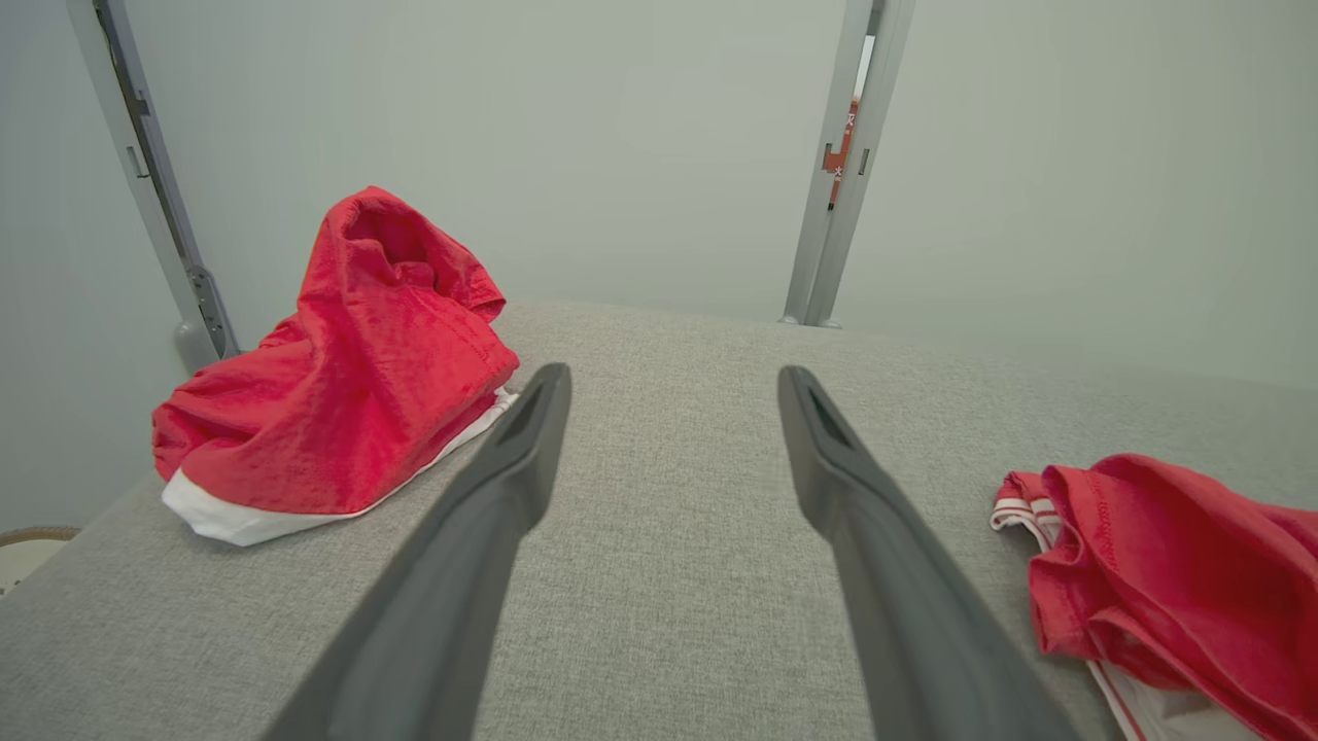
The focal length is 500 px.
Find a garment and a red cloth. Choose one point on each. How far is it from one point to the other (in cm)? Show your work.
Garment: pixel (304, 425), depth ≈ 22.7 cm
Red cloth: pixel (1174, 579), depth ≈ 18.8 cm
Offset in the image plane ≈ 37.2 cm
Depth offset = 22.7 − 18.8 = 3.9 cm
Total distance = √(offset in the image plane² + depth offset²) = √(37.2² + 3.9²) = 37.4 cm
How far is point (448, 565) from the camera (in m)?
0.064
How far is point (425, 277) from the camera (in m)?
0.324
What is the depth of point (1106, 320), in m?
0.774
